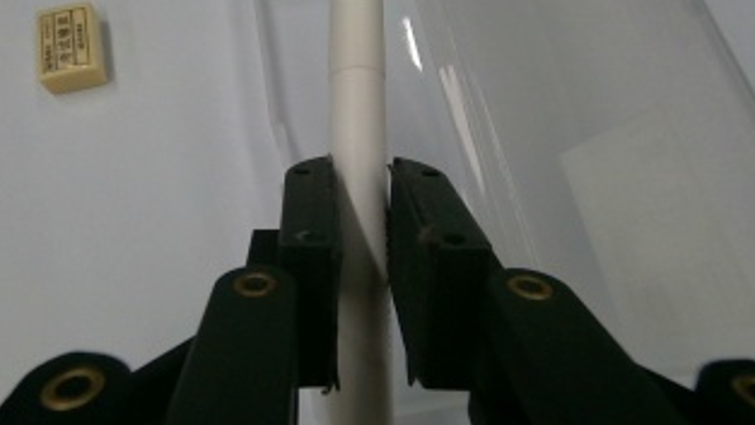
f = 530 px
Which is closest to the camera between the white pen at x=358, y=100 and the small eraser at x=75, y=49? The white pen.
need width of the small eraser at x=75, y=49 2.4 cm.
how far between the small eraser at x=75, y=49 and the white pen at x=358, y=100 15.0 cm.
